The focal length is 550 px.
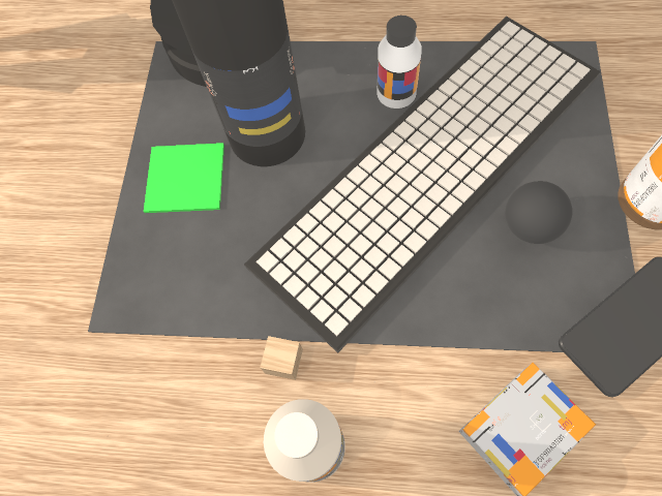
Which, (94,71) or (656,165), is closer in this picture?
(656,165)

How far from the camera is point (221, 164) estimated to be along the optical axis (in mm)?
615

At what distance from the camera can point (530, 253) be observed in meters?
0.556

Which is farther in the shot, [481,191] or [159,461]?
[481,191]

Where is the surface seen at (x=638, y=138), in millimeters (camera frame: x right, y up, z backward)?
(336, 119, -604)

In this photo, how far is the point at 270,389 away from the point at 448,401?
16.6 cm

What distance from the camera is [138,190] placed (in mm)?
613

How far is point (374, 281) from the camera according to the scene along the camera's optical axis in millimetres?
537

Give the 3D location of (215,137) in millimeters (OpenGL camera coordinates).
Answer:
(-132, 127, -635)

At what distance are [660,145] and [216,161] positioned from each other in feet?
1.441

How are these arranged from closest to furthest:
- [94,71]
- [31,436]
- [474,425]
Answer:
[474,425] → [31,436] → [94,71]

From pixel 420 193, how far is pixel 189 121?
0.284m

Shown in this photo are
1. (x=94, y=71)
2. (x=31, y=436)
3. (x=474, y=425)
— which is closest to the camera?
(x=474, y=425)

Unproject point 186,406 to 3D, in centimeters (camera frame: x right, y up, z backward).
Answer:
(-13.6, -14.9, -52.0)

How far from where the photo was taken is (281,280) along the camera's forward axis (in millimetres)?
543

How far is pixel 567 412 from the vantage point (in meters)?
0.472

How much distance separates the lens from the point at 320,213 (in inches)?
22.43

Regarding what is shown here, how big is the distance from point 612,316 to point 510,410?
0.140 metres

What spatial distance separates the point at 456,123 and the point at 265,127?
0.688 ft

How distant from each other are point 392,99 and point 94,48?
39.0cm

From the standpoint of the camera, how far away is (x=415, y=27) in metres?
0.551

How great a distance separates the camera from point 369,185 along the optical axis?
1.900 feet
